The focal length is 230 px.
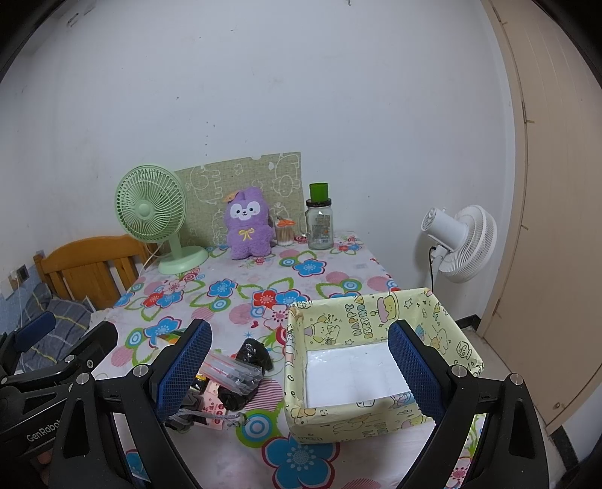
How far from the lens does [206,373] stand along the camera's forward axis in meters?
0.251

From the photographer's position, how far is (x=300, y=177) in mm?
720

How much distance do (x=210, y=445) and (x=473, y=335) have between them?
1513mm

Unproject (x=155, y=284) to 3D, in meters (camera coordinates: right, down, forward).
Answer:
(-0.405, 0.076, 0.563)

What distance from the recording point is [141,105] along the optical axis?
21.09 inches

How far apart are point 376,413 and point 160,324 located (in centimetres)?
43.5

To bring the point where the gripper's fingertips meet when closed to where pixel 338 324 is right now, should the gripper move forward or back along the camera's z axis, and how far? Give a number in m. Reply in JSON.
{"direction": "forward", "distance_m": 0.169}

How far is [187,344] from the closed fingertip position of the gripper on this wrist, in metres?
0.065

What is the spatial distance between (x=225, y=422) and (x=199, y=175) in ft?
2.308

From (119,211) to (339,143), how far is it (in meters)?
0.696

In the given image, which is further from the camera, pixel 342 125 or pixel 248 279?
pixel 342 125

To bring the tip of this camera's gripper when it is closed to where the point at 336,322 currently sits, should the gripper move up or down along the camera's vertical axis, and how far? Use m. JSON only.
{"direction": "down", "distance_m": 0.049}

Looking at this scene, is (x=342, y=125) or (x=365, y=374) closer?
(x=365, y=374)

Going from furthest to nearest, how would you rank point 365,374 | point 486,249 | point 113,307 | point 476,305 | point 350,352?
point 476,305, point 486,249, point 113,307, point 350,352, point 365,374

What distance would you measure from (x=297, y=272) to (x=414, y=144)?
621mm

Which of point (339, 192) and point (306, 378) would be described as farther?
point (339, 192)

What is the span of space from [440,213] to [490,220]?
0.186m

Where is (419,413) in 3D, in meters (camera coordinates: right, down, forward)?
(0.119, 0.154, 0.168)

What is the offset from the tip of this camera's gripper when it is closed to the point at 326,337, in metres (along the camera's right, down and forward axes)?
(0.037, 0.074, 0.178)

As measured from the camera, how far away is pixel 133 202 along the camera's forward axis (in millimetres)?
472

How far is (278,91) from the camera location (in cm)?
58.9

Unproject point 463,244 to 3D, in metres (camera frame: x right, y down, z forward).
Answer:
(0.547, -0.044, 0.632)

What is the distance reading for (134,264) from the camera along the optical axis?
0.771 m

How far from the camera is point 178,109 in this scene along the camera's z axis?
22.52 inches

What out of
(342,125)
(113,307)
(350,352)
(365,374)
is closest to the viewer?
(365,374)

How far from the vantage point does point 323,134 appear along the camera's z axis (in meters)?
0.663

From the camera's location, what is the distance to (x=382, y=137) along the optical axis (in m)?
0.676
